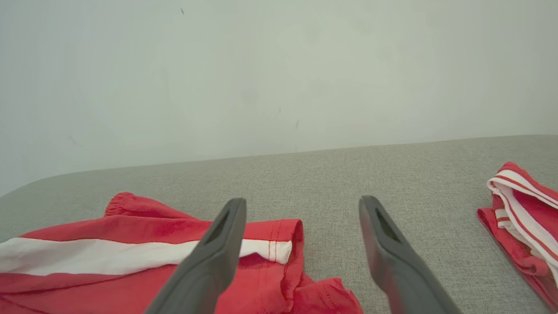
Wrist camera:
range to pixel (x=51, y=241) (mm) = 253
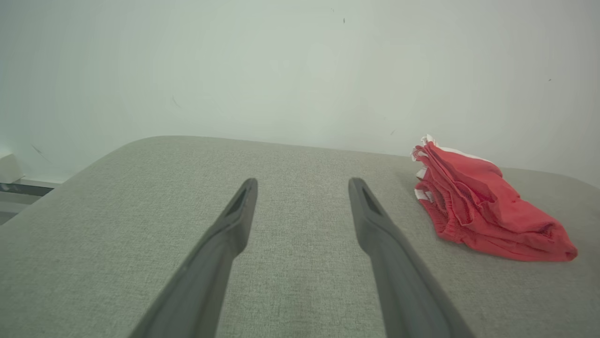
range to pixel (x=301, y=224) (mm) = 262
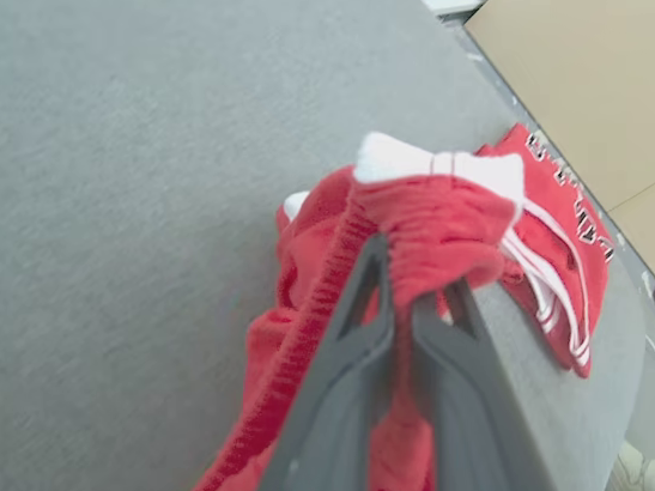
range to pixel (x=650, y=19) (mm) = 942
